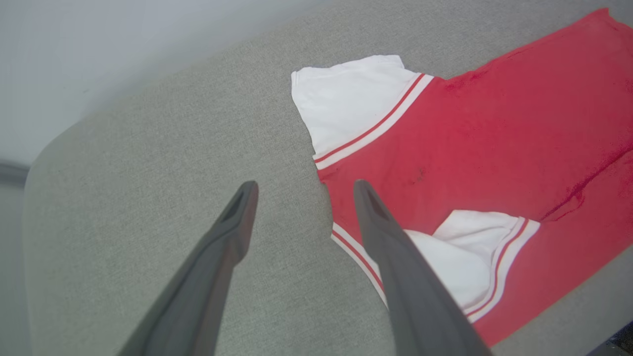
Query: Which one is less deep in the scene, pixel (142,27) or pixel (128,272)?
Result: pixel (128,272)
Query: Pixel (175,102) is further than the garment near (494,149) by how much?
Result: 69 millimetres
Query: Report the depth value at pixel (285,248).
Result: 240 millimetres
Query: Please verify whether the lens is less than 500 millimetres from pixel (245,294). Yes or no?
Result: yes
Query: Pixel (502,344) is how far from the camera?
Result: 212 millimetres
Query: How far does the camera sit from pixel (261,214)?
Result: 252 millimetres
